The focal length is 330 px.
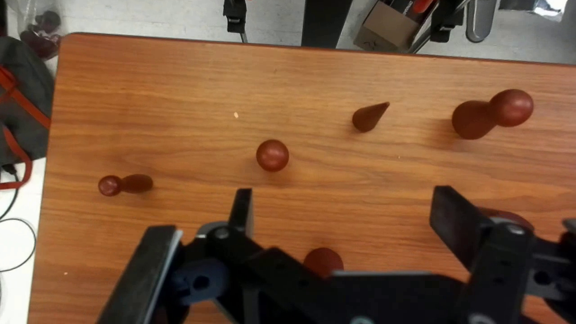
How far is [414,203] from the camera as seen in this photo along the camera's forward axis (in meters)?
0.329

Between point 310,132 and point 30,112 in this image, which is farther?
point 30,112

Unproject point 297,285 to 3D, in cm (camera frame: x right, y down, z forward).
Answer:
(0.2, 3.1, 8.3)

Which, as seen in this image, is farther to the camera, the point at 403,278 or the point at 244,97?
the point at 244,97

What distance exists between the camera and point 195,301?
11.5 centimetres

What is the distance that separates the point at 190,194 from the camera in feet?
1.092

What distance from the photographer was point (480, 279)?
3.31 inches

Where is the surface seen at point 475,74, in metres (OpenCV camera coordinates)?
(0.187, -0.089, 0.331)

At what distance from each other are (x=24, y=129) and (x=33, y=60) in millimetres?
219

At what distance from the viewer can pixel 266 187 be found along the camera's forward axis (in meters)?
0.332

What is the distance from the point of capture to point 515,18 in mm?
1063

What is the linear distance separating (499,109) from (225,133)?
24.3cm

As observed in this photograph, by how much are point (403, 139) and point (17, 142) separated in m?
1.192

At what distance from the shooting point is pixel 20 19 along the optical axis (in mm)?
1092

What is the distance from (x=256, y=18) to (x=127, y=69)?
0.861 m

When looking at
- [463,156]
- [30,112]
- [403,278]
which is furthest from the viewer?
[30,112]

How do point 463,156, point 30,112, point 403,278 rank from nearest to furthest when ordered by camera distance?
point 403,278, point 463,156, point 30,112

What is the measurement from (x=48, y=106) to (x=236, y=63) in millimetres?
988

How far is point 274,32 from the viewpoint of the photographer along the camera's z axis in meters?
1.102

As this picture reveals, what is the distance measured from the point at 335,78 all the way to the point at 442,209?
0.213m

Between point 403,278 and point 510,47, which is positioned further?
point 510,47

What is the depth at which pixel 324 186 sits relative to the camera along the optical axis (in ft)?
1.085

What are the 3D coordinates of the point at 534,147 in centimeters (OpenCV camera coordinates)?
(24.5, -1.5, 32.9)
